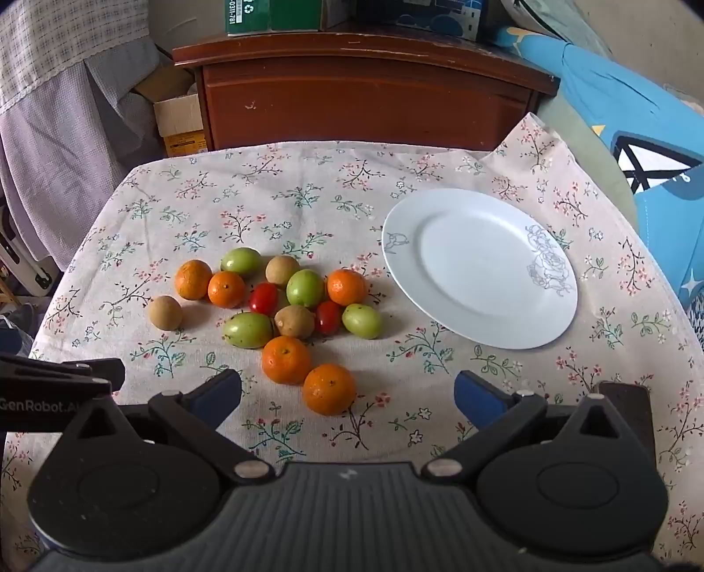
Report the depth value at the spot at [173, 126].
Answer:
47.4 centimeters
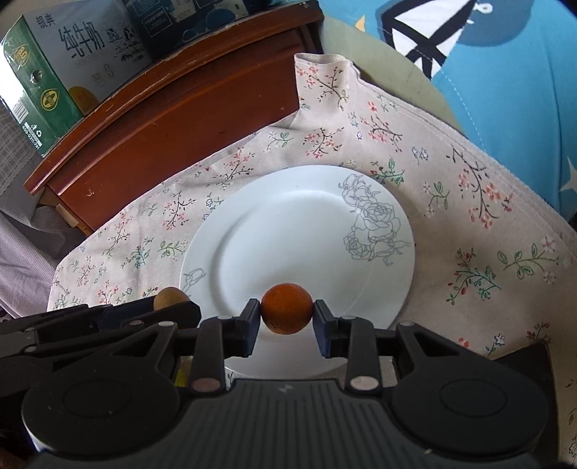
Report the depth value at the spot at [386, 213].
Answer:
21.0 centimeters
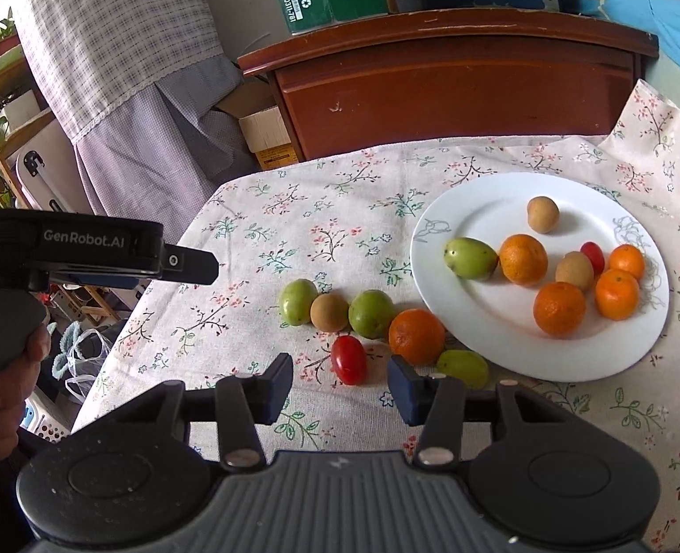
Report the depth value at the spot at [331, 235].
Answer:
29.8 centimeters
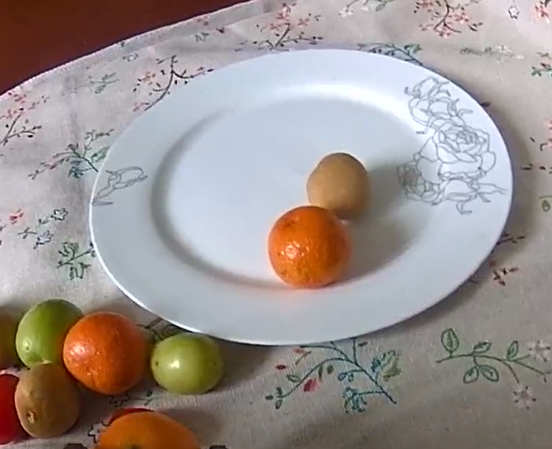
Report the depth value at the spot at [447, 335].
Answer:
21.8 centimeters
